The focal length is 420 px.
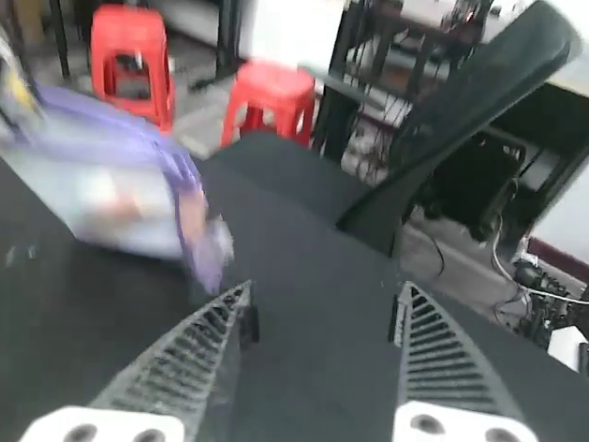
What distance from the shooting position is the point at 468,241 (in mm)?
1884

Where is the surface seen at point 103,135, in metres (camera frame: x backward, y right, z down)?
(-0.272, -0.123, -0.055)

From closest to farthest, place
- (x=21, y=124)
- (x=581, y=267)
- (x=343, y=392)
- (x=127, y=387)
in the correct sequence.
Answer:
(x=127, y=387) < (x=21, y=124) < (x=343, y=392) < (x=581, y=267)

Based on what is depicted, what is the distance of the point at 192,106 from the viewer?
2129mm

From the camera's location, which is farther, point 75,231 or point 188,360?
point 75,231

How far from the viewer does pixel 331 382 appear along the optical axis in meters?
0.371

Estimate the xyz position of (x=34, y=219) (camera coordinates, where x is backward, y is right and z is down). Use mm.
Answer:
(-424, -261, -1)

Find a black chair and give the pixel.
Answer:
[463, 119]

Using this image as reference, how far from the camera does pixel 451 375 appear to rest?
0.091m

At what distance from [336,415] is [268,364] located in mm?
70

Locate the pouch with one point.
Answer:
[118,193]

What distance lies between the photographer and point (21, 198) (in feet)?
1.438

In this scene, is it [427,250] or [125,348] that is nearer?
[125,348]

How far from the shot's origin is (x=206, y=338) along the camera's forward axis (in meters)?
0.099

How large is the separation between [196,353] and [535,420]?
0.416 m

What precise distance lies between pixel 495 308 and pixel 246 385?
153.4 centimetres

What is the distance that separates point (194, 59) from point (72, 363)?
2396 millimetres

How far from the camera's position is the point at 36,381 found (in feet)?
1.065

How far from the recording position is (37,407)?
313 mm
